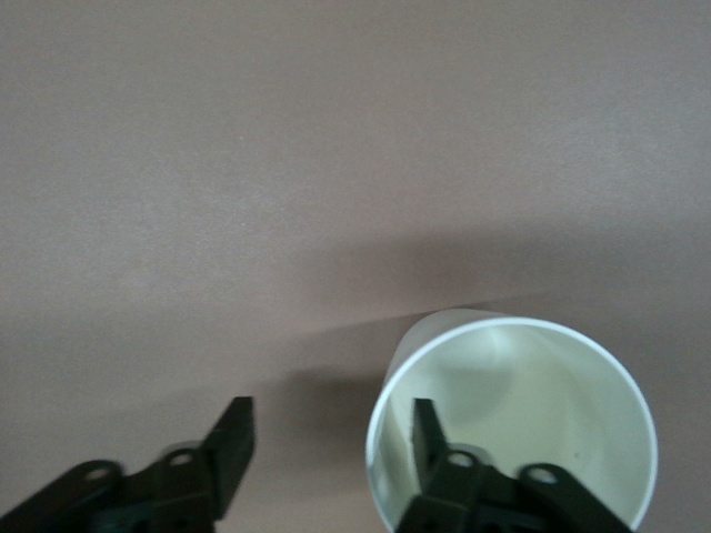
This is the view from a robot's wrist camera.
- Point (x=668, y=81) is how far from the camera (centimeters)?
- 18.8 cm from the camera.
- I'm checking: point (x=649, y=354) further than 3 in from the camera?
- Yes.
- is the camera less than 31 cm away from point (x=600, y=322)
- Yes.
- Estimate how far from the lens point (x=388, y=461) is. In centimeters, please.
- That's 14.5 cm.
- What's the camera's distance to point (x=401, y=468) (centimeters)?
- The camera is 15.1 cm from point (x=401, y=468).
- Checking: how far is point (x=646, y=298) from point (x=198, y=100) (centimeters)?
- My estimate is 22.0 cm.
